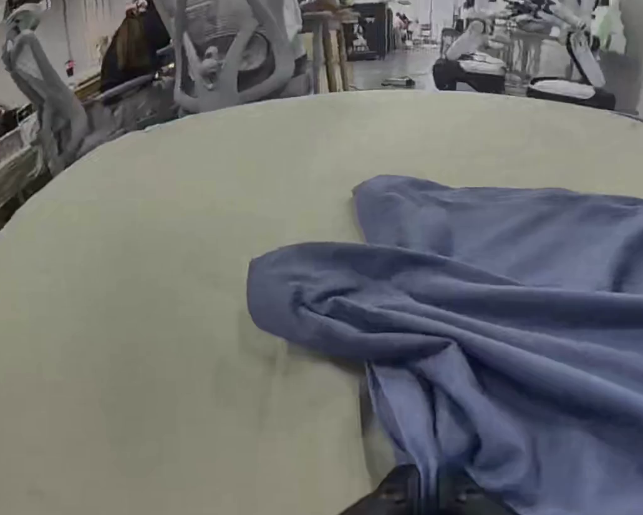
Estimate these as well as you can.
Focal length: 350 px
1. How far from the spot at pixel 123,283 is the spot at pixel 260,339 in cm?
approximately 15.2 centimetres
2. Determine whether the spot at pixel 479,11 is located at a distance greater than 100 centimetres from the camera. Yes or no?
yes
3. So how far away from us is the spot at pixel 501,191 in this picture in cm?
approximately 26.5 centimetres
4. distance from camera to the spot at pixel 121,258 in cm?
approximately 30.1 centimetres
5. how far is it the spot at pixel 479,11 to the spot at pixel 501,191
[cm]
approximately 348.2 centimetres
6. Tell me the distance from the viewpoint to the spot at pixel 195,510. [cm]
approximately 11.4 centimetres
7. If you measured from the camera, how much farther would the spot at pixel 123,283 be than the spot at pixel 260,339 in cm?
approximately 7.9 centimetres
